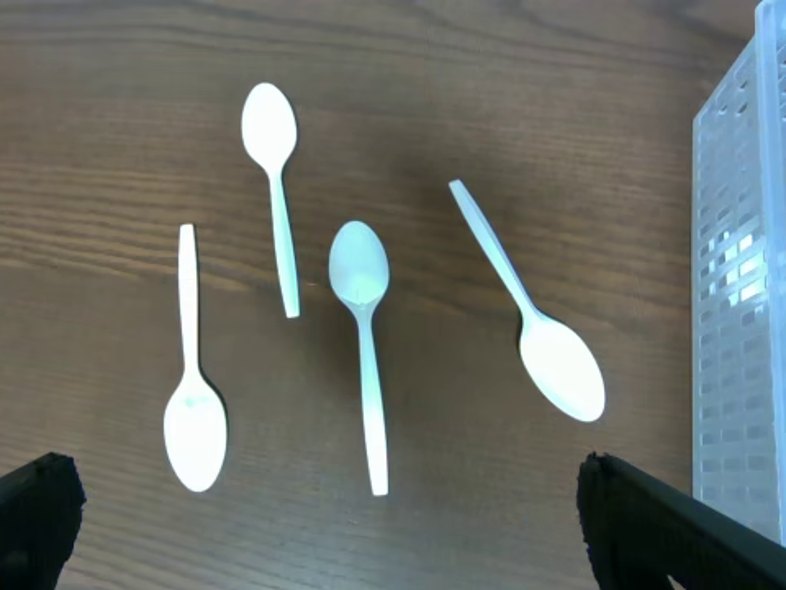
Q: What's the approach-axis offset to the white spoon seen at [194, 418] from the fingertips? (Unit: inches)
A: 7.2 inches ahead.
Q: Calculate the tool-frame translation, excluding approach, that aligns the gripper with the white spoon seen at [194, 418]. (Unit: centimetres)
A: You'd move 7.6 centimetres left and 13.3 centimetres down.
